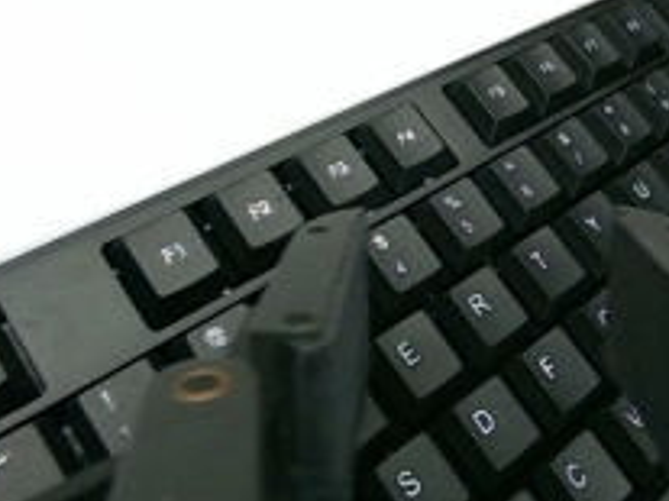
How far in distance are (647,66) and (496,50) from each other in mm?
48

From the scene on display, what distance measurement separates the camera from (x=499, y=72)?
0.552ft

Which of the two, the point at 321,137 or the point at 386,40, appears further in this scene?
the point at 386,40

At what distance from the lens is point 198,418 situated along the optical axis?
0.066m

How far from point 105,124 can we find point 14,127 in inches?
0.72

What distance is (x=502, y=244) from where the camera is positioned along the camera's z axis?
0.152 m

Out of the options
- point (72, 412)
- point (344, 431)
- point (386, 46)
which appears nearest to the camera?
point (344, 431)

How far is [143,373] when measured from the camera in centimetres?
12.4

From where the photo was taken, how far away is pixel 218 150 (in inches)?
6.73

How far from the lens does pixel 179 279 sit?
0.131 m

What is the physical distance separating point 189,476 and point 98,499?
0.050 feet

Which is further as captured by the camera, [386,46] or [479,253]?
[386,46]

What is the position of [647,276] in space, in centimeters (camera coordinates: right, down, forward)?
(3.9, 0.3, 8.3)

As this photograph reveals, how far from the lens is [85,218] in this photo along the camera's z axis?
157 millimetres

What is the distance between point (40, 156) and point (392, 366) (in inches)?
3.57

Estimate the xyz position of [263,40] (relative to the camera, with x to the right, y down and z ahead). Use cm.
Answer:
(-1.8, -5.6, 18.8)

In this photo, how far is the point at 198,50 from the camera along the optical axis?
0.601 feet

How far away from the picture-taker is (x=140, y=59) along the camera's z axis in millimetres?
178

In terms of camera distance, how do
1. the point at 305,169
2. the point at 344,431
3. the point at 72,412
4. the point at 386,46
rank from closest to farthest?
the point at 344,431 < the point at 72,412 < the point at 305,169 < the point at 386,46

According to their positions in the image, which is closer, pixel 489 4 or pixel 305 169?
pixel 305 169

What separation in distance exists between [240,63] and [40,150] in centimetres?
5.3

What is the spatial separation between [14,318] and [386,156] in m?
0.076

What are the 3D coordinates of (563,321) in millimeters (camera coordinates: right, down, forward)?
(49, 15, 144)
